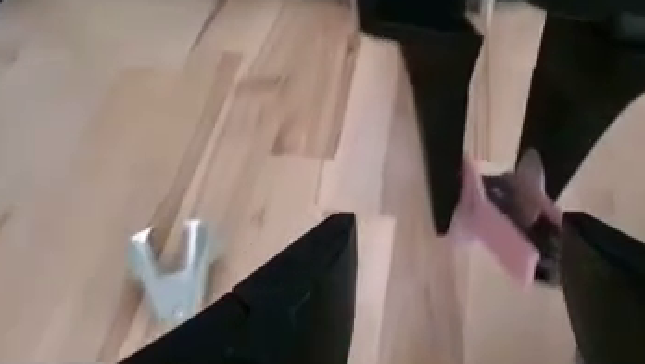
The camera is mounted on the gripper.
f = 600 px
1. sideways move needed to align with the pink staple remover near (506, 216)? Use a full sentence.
The left-right offset of the pink staple remover near (506, 216) with respect to the end effector is 0.016 m right.
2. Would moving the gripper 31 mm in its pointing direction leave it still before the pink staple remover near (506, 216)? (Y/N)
Y
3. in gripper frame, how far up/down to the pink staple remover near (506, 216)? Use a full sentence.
In gripper coordinates, the vertical correction needed to align with the pink staple remover near (506, 216) is 0.023 m down.
